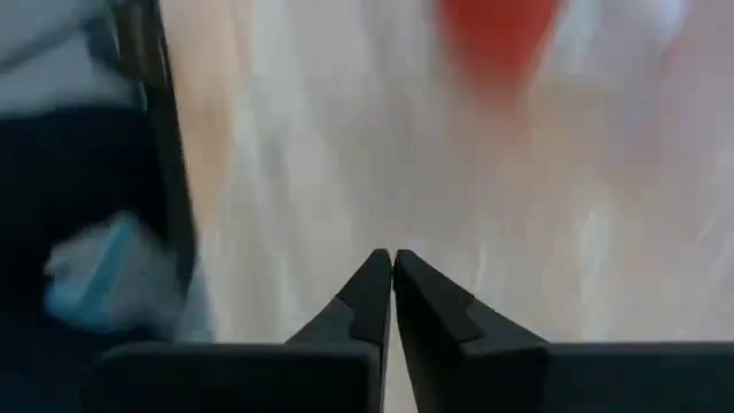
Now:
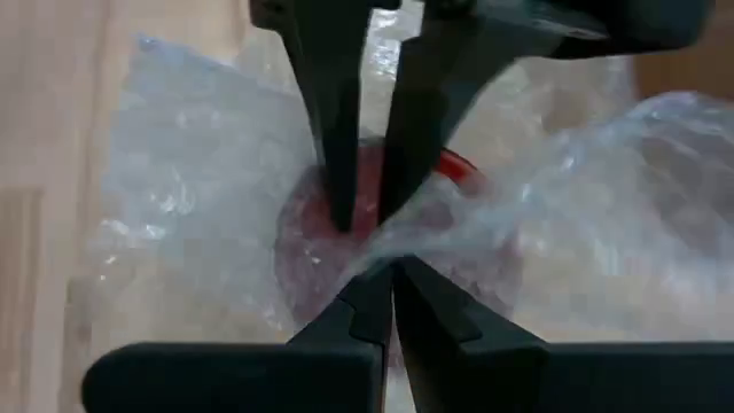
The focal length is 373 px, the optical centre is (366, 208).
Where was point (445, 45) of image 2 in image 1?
moved
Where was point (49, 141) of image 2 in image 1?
[233, 101]
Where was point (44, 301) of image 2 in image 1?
[254, 200]
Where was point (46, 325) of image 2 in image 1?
[260, 215]
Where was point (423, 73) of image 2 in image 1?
moved
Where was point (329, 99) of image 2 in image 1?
moved
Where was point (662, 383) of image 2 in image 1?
on the gripper
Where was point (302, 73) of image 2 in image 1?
moved
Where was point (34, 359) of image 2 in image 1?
[258, 237]
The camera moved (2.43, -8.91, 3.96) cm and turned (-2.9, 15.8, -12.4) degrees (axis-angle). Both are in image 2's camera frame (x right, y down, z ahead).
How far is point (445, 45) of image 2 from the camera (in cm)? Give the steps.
Same point in image 1: it moved, so can't triangulate
Depth ~ 10.1 cm
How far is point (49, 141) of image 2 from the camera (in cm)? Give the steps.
Same point in image 1: (233, 101)
Lens distortion: small
Without the rotation = (233, 101) rotated by (2.9, -15.8, 12.4) degrees = (132, 20)
Parallax in y = 20 - 141 = -121 px
Pixels from centre = 20 - 208 = -188 px
Depth = (focal length * move down - pixels from centre * move ahead) / parallax = (373 * (-8.91) - (-188) * 3.96) / (-121) = (-3323.43 - (-744.48)) / (-121) = -2578.95 / (-121) = 21.3 cm
